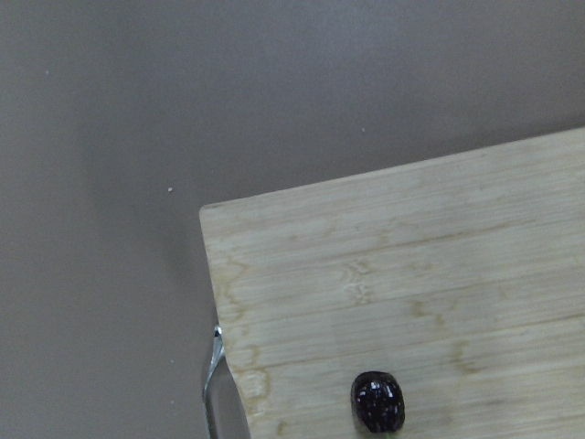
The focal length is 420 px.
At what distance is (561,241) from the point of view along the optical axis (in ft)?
0.657

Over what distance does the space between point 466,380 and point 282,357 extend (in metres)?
0.089

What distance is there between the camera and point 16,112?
25.0 centimetres

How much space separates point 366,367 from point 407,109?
0.442ft

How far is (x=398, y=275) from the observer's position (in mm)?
207

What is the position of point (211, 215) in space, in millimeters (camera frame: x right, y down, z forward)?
(-42, -1, 219)

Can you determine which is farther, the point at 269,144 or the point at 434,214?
the point at 269,144

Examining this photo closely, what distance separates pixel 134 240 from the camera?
240mm

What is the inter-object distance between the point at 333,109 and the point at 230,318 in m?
0.124

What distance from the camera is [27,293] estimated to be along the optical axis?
246mm

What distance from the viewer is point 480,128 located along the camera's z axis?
8.73 inches

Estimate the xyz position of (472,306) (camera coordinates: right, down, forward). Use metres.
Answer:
(0.086, 0.043, 0.203)

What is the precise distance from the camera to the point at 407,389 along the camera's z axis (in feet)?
0.671

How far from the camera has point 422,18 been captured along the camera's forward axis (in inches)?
8.93

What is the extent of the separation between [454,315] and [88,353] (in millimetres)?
201

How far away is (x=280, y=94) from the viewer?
234mm

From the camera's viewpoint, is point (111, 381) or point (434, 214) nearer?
point (434, 214)

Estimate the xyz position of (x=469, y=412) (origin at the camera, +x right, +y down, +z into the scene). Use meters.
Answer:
(0.084, 0.093, 0.202)

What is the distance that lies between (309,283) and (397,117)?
100 millimetres

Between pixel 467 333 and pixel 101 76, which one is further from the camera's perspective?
pixel 101 76

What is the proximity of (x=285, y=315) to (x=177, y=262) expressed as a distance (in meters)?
0.070
